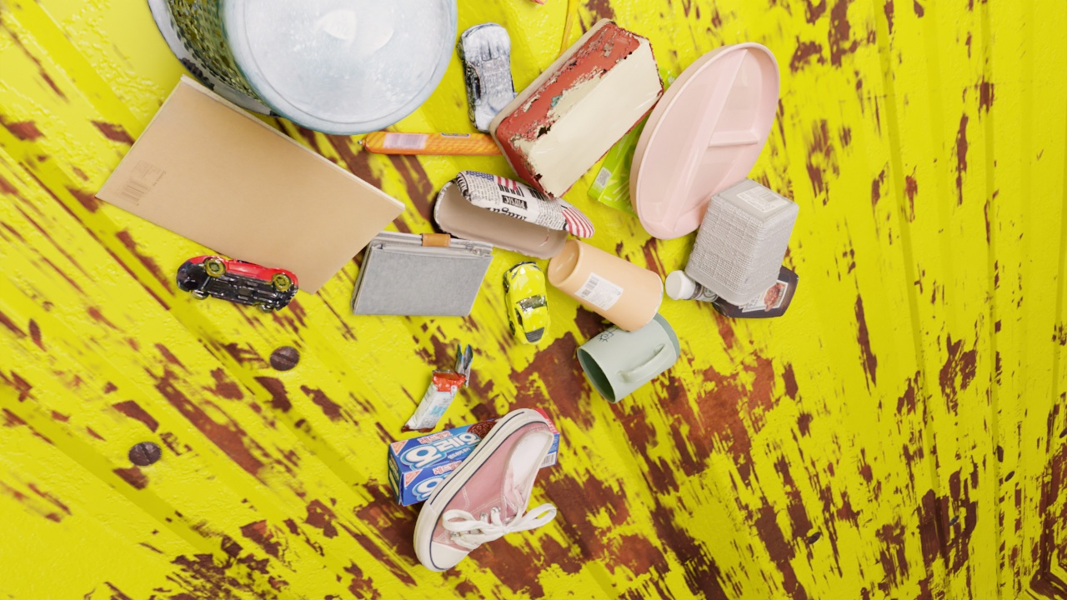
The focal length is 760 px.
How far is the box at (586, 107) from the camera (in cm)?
74.5
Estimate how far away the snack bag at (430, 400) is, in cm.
88.3
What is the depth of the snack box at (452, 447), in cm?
93.3
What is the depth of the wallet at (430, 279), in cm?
79.0
